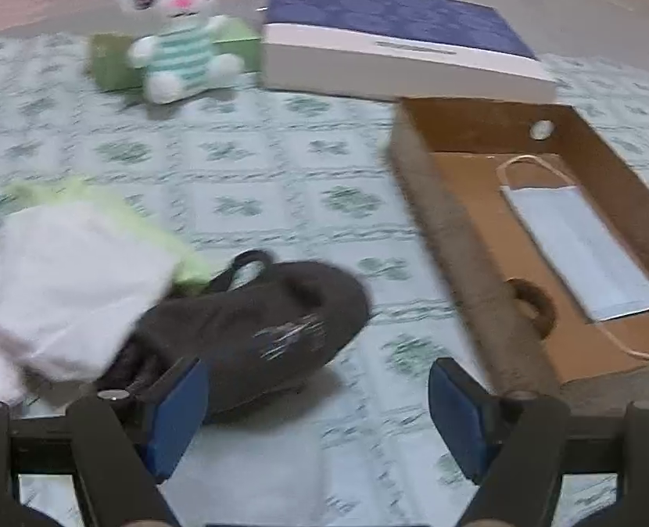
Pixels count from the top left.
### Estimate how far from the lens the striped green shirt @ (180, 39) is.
552 millimeters

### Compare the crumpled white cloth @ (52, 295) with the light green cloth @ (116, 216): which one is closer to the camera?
The crumpled white cloth

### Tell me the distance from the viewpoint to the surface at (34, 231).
321 millimeters

